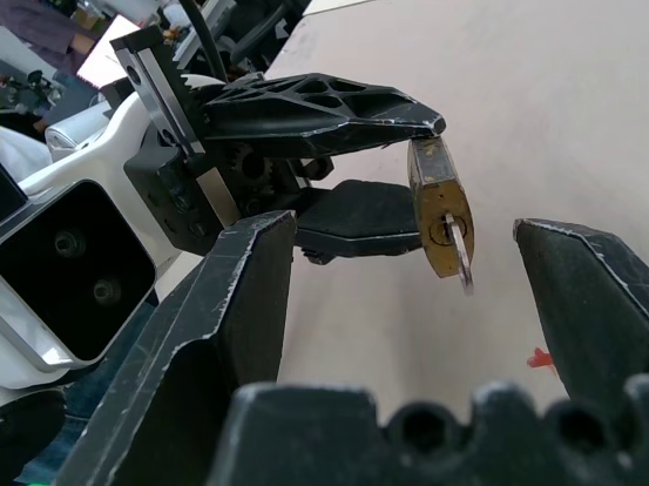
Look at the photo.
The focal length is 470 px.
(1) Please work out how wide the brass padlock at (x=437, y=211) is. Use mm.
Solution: 11 millimetres
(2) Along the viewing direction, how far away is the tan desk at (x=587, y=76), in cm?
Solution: 23.4 centimetres
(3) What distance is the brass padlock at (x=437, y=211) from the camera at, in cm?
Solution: 9.4 centimetres
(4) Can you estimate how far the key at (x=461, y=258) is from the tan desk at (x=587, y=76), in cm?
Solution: 18.7 centimetres
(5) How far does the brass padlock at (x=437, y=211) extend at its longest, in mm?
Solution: 31 millimetres
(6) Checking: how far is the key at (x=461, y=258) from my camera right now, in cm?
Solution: 9.0 centimetres
